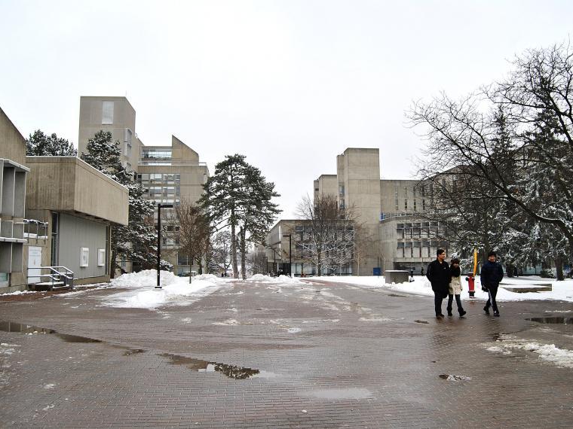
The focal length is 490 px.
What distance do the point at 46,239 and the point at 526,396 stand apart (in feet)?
84.4

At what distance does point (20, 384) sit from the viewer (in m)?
6.16

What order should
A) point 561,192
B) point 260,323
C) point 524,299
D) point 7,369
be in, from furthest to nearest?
point 561,192 > point 524,299 > point 260,323 > point 7,369

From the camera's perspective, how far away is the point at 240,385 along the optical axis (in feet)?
20.3

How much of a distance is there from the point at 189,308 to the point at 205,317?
2.61m

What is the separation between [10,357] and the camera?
7.73 metres

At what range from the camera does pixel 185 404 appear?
539cm

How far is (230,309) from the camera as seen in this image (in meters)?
15.5

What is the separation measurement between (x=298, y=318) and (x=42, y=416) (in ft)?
28.6

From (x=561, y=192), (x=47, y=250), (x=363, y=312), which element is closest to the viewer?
(x=363, y=312)

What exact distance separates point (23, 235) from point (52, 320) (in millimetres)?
13092

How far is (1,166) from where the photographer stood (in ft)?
70.9

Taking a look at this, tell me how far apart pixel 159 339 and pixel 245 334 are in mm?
1781

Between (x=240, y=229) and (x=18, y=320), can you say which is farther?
(x=240, y=229)

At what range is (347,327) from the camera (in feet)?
37.7

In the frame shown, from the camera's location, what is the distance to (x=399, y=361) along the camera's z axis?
767 centimetres

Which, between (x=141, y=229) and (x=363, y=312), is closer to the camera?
(x=363, y=312)

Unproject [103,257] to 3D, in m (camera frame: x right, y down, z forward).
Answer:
(-13.16, 3.12, 35.39)

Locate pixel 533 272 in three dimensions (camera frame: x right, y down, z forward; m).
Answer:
(30.58, 7.24, 59.82)

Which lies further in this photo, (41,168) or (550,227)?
(550,227)

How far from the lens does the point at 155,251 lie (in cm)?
5417

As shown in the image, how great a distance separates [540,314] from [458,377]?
357 inches

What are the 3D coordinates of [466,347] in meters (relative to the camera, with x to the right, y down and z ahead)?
(3.29, 2.43, 8.85)
